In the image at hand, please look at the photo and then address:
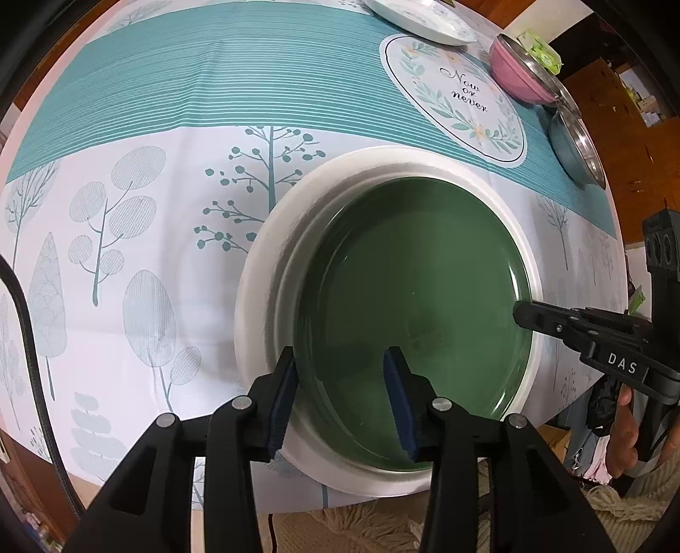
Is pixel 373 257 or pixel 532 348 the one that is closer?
pixel 373 257

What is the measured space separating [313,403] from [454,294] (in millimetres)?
104

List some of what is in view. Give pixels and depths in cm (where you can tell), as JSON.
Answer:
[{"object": "steel bowl", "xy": [573, 148]}, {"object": "pink bowl", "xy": [516, 76]}, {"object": "larger white plate", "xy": [264, 297], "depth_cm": 11.6}, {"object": "green plate", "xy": [417, 323], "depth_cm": 14.4}]

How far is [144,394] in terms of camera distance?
0.110m

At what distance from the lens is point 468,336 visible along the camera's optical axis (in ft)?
0.502

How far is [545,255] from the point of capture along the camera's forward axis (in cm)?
20.5

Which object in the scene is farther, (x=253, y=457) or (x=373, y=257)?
(x=373, y=257)

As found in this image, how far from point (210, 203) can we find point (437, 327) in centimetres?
15.0

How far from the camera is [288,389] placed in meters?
0.094

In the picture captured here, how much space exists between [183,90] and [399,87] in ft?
0.578

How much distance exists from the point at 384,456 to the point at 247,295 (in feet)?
0.369

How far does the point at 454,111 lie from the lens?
0.614 ft

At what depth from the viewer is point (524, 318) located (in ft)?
0.509

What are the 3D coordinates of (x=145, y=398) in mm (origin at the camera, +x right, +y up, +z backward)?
(-110, -63, -110)

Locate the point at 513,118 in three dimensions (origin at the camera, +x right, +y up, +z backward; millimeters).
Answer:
(219, 213, -220)

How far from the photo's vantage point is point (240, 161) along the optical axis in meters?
0.135

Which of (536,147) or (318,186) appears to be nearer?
(318,186)

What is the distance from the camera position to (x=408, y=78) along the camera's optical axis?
17.8cm
